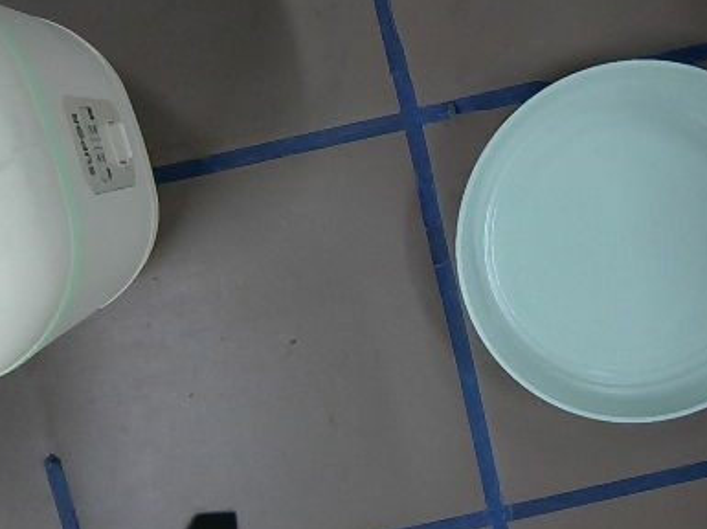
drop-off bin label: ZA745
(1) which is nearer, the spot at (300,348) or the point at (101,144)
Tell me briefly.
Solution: the point at (101,144)
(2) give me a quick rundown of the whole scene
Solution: A grey-brown surface is marked into a grid with blue tape. A white appliance with a control panel is partly in view on the left, and a pale aqua round dish is cut off by the right edge. A small black shape pokes in at the bottom edge.
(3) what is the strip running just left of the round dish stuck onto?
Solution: It's blue tape stuck on the grey-brown surface.
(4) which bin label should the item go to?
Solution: ZA745
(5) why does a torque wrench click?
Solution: It clicks to tell you the set torque has been reached so you stop tightening.
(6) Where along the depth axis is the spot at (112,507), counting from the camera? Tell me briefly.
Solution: It's 53.1 centimetres away.
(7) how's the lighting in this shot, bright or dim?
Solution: fairly dim and flat
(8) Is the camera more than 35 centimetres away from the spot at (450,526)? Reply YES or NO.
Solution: YES
